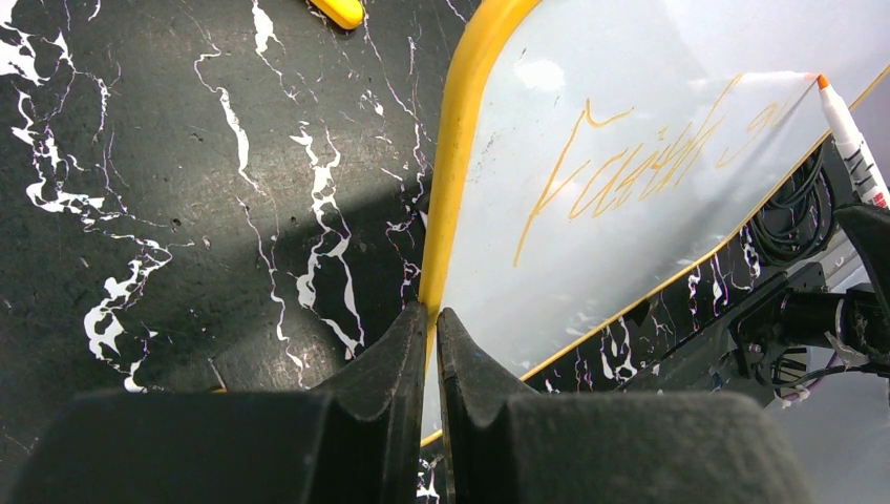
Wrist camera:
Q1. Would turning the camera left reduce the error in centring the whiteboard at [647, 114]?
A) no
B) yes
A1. A

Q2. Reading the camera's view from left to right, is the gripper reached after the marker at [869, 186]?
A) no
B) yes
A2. A

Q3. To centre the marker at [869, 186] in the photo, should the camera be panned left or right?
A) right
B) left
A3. A

